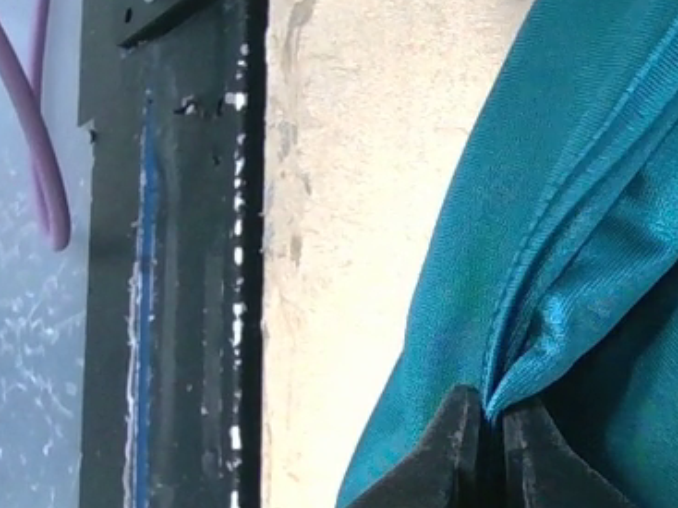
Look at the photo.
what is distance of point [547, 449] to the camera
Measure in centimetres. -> 10.3 cm.
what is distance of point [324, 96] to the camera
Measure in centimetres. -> 24.3 cm.
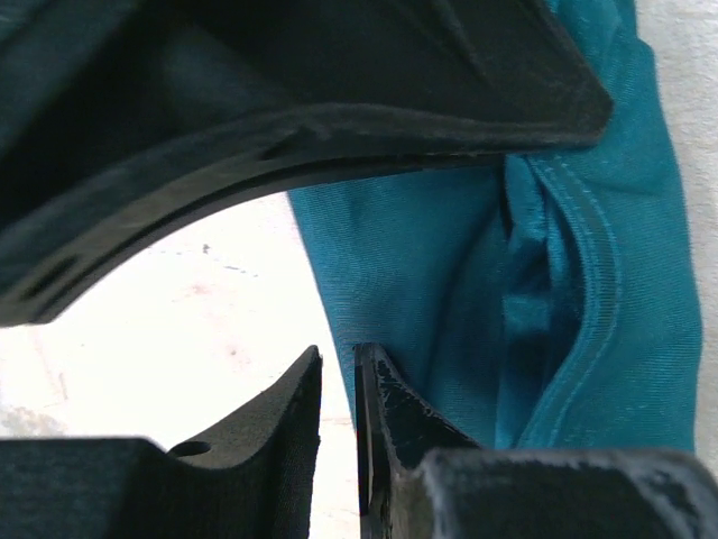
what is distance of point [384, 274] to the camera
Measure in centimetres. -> 13.9 cm.
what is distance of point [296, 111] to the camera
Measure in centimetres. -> 6.2 cm.
